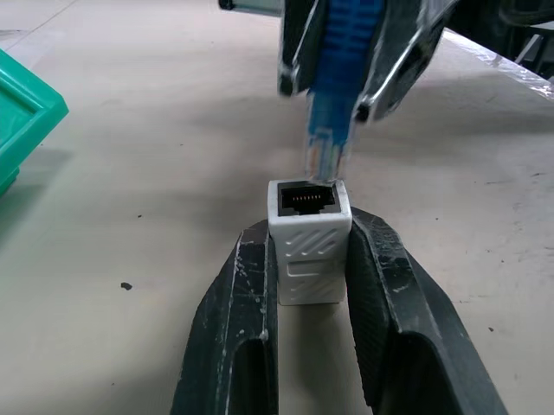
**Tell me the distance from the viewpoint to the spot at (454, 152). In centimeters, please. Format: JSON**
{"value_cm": 15.7}

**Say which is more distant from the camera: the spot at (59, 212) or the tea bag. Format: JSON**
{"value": null}

